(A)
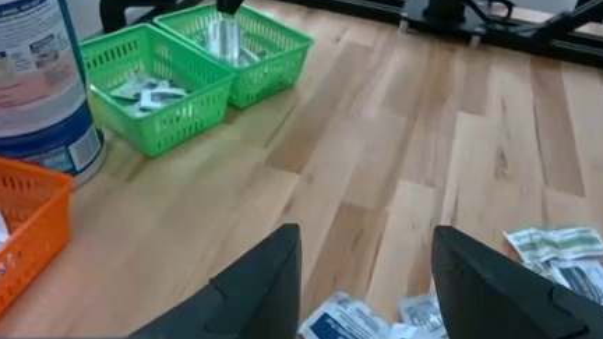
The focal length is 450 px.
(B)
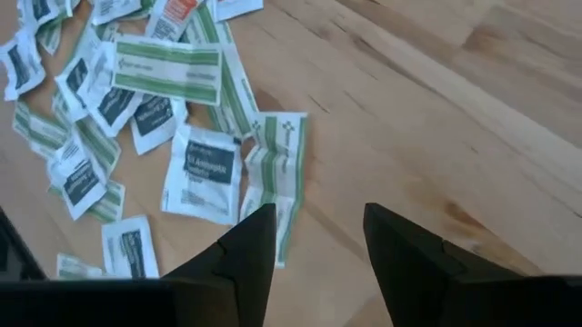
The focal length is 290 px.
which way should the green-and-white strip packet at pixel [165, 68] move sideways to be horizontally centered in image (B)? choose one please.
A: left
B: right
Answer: B
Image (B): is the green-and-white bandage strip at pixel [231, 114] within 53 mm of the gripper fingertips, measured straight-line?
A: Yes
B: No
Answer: B
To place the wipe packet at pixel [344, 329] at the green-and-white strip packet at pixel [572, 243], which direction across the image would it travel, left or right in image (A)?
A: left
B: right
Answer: B
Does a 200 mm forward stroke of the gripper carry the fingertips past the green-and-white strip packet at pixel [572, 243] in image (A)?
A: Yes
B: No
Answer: B
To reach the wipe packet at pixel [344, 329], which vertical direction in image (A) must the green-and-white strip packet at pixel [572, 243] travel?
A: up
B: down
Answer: B
